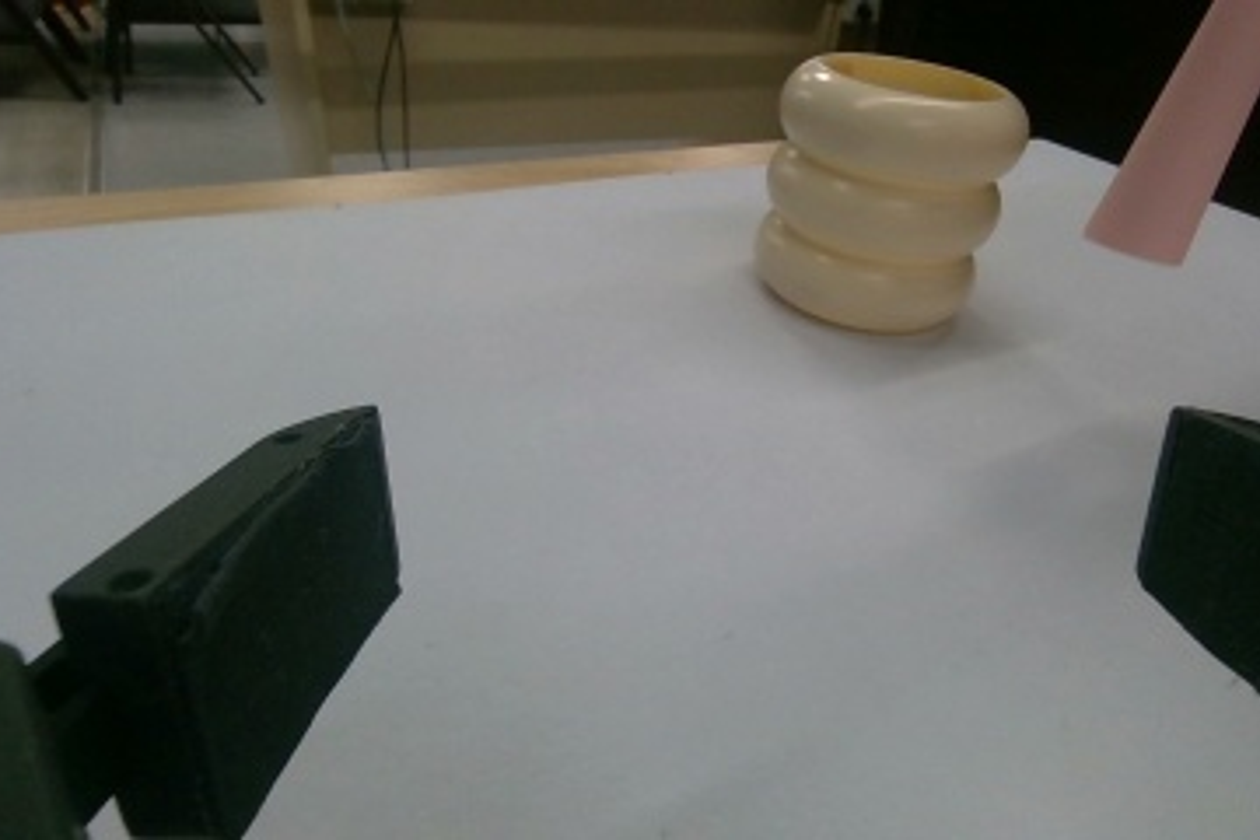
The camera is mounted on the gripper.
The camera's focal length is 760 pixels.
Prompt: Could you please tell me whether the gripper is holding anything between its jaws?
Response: No, it's empty.

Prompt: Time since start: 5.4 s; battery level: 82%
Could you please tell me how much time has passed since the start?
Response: 5.4 seconds have passed since the start.

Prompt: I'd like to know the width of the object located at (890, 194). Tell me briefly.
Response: 9.8 cm, roughly.

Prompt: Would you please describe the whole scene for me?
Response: Two dark gripper jaws are open over a white tabletop with a light wooden edge. A glossy cream object shaped like three stacked rings stands towards the back, and part of a smooth pink object enters from the upper right. Behind the table are a beige panel, some hanging cables and dark furniture legs on a pale floor.

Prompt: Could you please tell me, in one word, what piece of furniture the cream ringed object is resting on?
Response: Table

